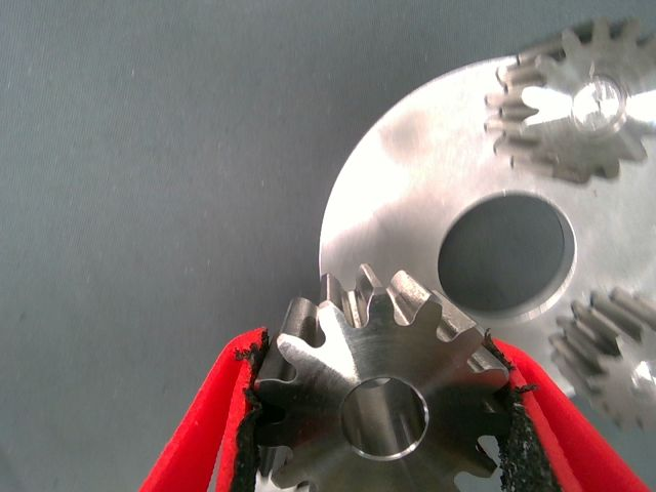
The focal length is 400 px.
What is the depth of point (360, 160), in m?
0.139
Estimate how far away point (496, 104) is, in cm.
13.0
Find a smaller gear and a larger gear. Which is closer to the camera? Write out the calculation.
Smaller gear: pixel (605, 353), depth ~ 13.9 cm
Larger gear: pixel (381, 376), depth ~ 7.3 cm
Depths: 7.3 < 13.9
Closer: larger gear
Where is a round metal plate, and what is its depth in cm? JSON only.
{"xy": [422, 168], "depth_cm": 13.9}
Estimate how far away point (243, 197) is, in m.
0.148
